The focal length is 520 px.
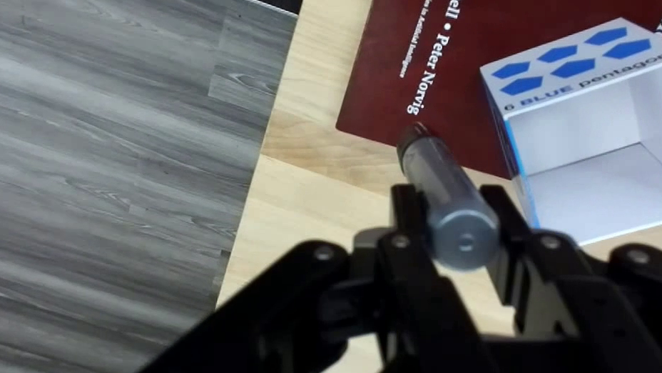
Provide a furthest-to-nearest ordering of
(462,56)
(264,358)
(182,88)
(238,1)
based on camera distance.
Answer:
(182,88), (238,1), (462,56), (264,358)

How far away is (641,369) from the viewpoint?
0.253ft

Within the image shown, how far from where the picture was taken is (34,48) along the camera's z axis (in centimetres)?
135.3

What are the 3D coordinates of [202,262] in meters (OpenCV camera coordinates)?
(-0.387, 0.228, 1.609)

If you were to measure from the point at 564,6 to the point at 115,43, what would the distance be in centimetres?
123.3

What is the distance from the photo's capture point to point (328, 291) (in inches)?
4.56

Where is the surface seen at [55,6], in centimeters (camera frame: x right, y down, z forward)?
(-66.9, -43.9, 129.0)

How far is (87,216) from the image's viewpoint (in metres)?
1.579

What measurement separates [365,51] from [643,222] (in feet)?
0.643

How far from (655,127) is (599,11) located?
79 millimetres

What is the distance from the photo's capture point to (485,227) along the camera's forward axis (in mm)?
141

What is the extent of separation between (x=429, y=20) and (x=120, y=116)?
4.085 ft

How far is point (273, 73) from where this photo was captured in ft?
4.271

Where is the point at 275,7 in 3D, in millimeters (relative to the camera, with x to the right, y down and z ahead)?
(-131, -421, 1224)

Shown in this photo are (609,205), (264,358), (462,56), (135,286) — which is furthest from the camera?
(135,286)

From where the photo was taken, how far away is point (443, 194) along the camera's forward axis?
6.01 inches

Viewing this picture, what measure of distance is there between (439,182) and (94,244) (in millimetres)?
1648

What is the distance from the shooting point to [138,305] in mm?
1720

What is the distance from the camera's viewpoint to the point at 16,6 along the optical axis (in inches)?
51.44

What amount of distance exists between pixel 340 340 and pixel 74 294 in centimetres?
183.3

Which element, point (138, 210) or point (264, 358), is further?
point (138, 210)

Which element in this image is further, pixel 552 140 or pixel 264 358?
pixel 552 140

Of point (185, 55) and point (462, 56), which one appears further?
point (185, 55)
